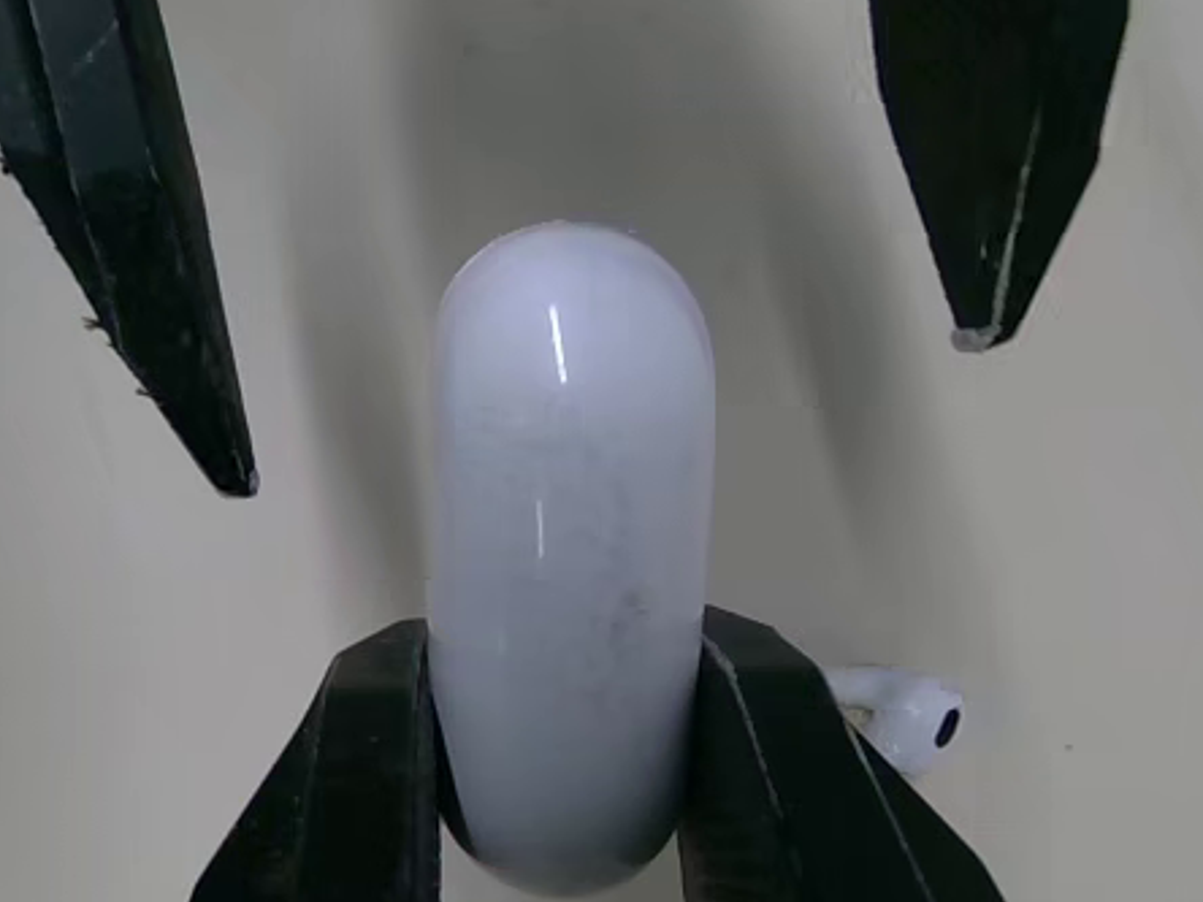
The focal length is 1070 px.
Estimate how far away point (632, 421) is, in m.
0.07
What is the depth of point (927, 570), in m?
0.17
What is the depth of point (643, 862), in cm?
8.1
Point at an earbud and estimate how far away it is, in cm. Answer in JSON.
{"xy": [909, 711], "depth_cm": 15.2}
